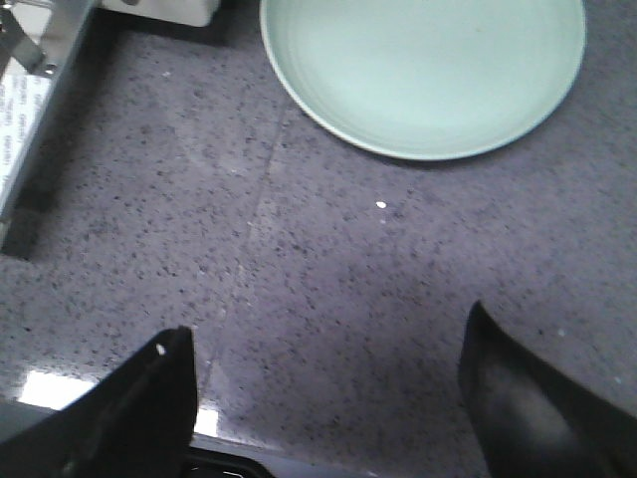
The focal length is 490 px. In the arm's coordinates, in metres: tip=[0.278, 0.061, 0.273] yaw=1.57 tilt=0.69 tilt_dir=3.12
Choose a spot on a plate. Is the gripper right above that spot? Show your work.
Plate: pixel (425, 80)
Spot straight below the gripper: (322, 380)
Gap right in the picture ≈ 0.071 m
Gap up in the picture ≈ 0.182 m
Picture right, in the arm's axes = (cos(yaw), sin(yaw)) = (cos(1.57), sin(1.57)) = (0.001, 1.000)
Picture up, in the arm's axes = (-sin(yaw), cos(yaw)) = (-1.000, 0.001)
Move = gap right × picture right + gap up × picture up = 0.071 × (0.001, 1.000) + 0.182 × (-1.000, 0.001) = (-0.182, 0.071) m
Goal = tip + move = (0.278, 0.061) + (-0.182, 0.071) = (0.096, 0.132) m
Distance to move = √((-0.182)² + 0.071²) = 0.195 m
Lined up (within 0.02 m)? 0.195 ≥ 0.02, so no
